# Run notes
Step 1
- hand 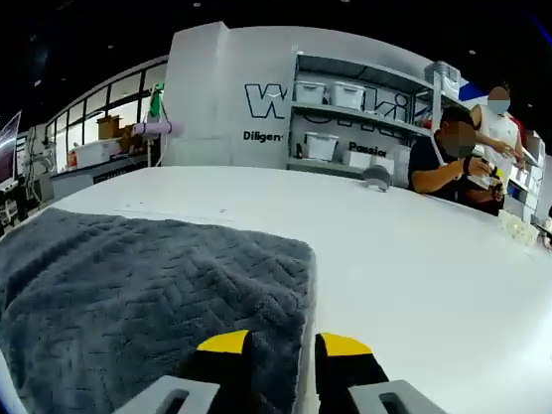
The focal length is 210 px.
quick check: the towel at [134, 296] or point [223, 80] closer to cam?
The towel at [134, 296].
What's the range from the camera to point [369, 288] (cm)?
Around 18.5 centimeters.
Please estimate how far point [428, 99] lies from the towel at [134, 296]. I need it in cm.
Around 311.5 centimeters.
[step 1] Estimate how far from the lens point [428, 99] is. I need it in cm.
Around 191.2 centimeters.
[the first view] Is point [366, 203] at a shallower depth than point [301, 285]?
No.
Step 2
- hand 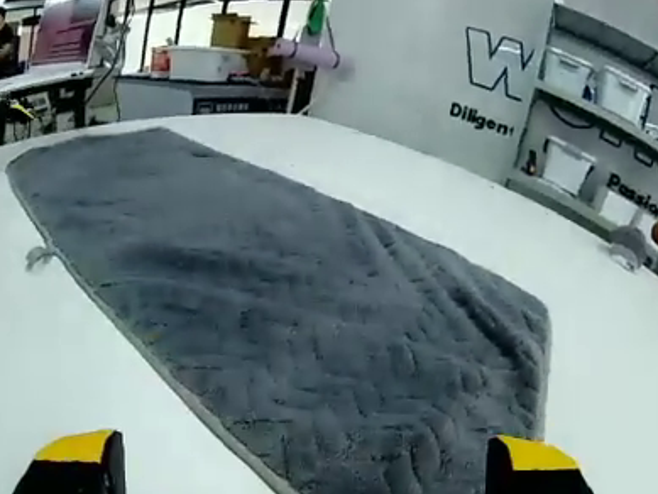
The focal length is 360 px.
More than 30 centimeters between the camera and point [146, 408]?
No.
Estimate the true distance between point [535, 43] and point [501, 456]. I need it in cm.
Around 275.9 centimeters.
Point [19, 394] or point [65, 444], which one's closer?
Point [65, 444].
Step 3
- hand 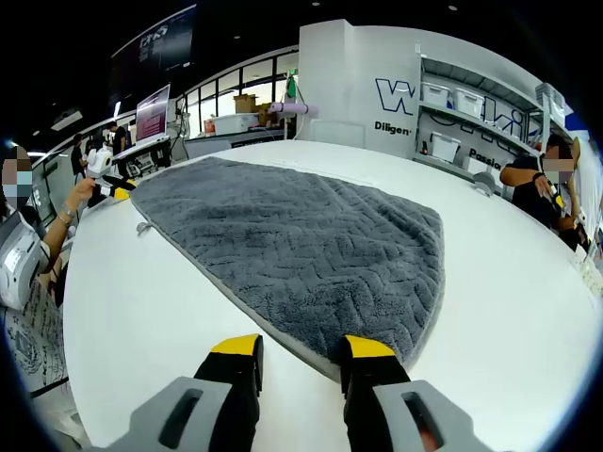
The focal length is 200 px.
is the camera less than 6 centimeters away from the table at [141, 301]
No.
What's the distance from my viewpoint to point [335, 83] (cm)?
Around 196.7 centimeters.
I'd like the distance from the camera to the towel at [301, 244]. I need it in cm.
Around 19.8 centimeters.
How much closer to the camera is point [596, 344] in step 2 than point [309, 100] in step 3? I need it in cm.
191.5 centimeters.
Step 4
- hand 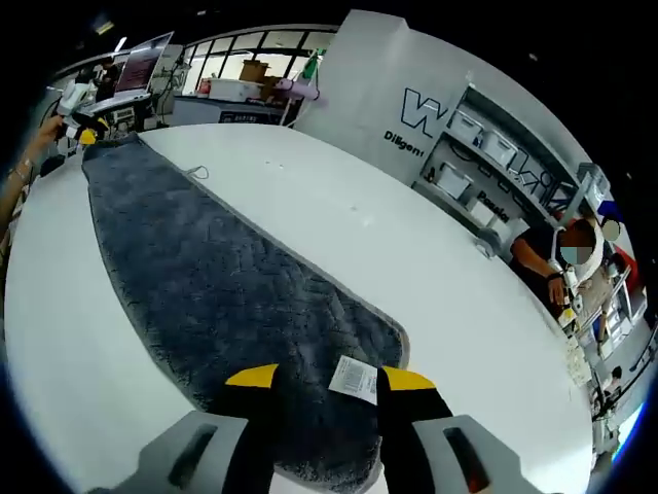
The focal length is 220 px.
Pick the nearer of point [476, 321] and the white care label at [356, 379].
The white care label at [356, 379].
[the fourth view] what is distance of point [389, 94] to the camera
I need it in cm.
Around 185.0 centimeters.
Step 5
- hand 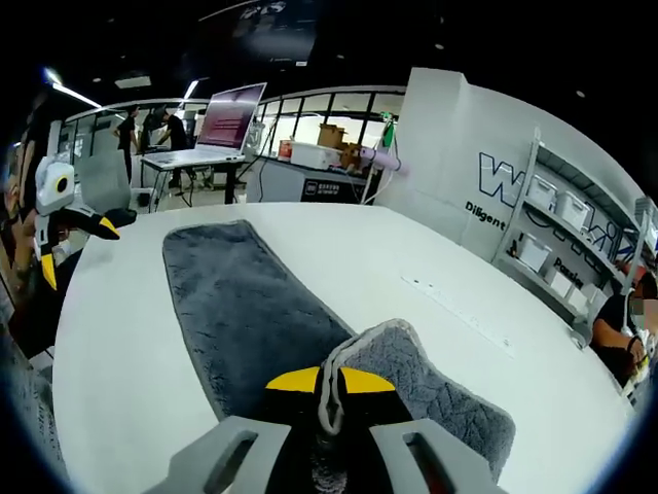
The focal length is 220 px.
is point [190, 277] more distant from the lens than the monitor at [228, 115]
No.
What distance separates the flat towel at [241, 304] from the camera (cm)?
Around 21.2 centimeters.
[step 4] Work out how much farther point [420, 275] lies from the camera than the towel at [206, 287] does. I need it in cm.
Around 17.2 centimeters.
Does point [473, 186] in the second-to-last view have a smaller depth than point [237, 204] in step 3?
No.
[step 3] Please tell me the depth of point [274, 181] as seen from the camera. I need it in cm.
Around 37.0 centimeters.
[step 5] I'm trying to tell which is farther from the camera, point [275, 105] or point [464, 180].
Point [275, 105].
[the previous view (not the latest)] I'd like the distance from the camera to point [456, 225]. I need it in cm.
Around 75.9 centimeters.
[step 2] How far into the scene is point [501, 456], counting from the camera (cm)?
Around 8.5 centimeters.
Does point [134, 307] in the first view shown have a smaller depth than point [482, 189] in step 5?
Yes.
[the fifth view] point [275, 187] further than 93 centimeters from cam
Yes.
